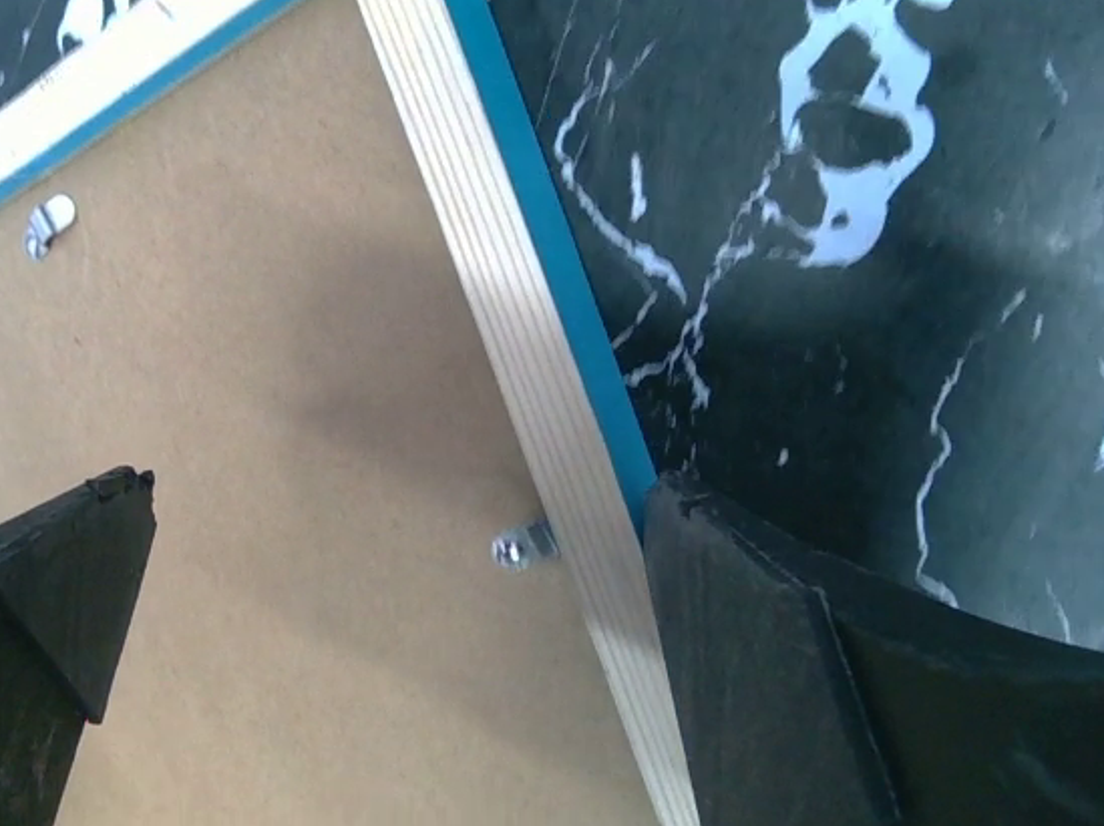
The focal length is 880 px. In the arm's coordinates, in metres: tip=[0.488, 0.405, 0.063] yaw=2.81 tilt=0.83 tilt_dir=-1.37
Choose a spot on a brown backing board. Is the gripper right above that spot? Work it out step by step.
Brown backing board: at (360, 706)
Where the gripper would land: (469, 448)
Error right in the image ≈ -0.029 m
Error up in the image ≈ -0.066 m
Image right, in the arm's axes = (cos(yaw), sin(yaw)) = (cos(2.81), sin(2.81)) = (-0.946, 0.326)
Image up, in the arm's axes = (-sin(yaw), cos(yaw)) = (-0.326, -0.946)
Move = error right × image right + error up × image up = -0.029 × (-0.946, 0.326) + (-0.066) × (-0.326, -0.946) = (0.049, 0.053) m
Target = tip + move = (0.488, 0.405) + (0.049, 0.053) = (0.537, 0.458) m
Distance to move = √(0.049² + 0.053²) = 0.072 m
Lined up (within 0.02 m)? 0.072 ≥ 0.02, so no
